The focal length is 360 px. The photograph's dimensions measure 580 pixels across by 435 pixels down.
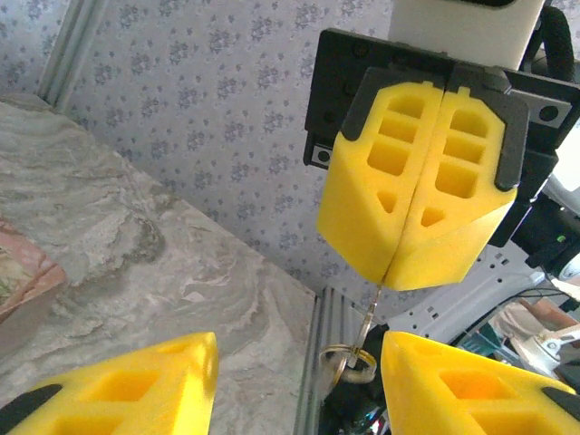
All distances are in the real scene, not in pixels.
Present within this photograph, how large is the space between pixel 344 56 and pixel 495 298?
396 mm

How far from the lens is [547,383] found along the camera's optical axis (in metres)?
0.06

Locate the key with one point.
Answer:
[372, 309]

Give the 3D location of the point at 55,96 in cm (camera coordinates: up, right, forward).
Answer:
(25.8, -50.6, 74.5)

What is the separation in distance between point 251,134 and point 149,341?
1.494ft

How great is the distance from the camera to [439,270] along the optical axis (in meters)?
0.10

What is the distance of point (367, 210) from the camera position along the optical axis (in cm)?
9.0

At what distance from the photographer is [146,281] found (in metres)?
0.50

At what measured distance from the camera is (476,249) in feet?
0.32

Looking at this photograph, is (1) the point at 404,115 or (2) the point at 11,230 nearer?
(1) the point at 404,115

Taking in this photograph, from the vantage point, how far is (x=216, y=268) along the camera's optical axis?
0.62 metres

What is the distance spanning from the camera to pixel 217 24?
26.64 inches

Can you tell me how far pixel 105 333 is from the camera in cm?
39.9

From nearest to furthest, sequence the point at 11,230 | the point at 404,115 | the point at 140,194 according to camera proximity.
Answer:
1. the point at 404,115
2. the point at 11,230
3. the point at 140,194

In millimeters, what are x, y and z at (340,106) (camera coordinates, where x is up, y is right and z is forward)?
(47, 19, 149)

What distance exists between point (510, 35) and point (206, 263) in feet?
1.83

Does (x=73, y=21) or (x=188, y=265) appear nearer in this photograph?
(x=188, y=265)

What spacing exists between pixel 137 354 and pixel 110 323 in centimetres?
39.5
